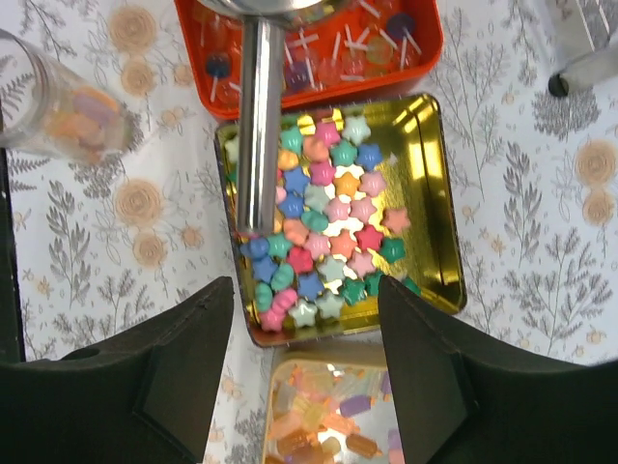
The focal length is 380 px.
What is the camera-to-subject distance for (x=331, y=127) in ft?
1.021

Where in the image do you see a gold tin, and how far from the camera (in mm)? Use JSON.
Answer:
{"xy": [439, 193], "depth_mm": 301}

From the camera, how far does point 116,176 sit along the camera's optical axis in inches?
12.80

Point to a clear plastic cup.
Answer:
[58,106]

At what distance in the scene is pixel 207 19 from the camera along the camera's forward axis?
313 millimetres

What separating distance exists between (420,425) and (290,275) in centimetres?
22.6

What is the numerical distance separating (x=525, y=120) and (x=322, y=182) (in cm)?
19.5

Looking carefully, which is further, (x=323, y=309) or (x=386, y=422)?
(x=386, y=422)

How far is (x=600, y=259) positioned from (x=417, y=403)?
0.350 meters

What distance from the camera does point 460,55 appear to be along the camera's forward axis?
33.2 centimetres

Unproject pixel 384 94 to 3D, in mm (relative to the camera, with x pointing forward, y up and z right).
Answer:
(304, 114, 61)

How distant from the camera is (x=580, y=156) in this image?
0.342m

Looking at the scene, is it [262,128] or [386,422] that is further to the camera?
[386,422]

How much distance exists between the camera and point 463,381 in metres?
0.067

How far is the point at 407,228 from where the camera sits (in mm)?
329

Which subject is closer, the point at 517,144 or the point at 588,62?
the point at 588,62

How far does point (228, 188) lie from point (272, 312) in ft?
0.359

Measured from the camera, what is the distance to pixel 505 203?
34.1 centimetres

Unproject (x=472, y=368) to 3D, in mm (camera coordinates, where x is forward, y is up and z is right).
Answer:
(64, -22, 28)
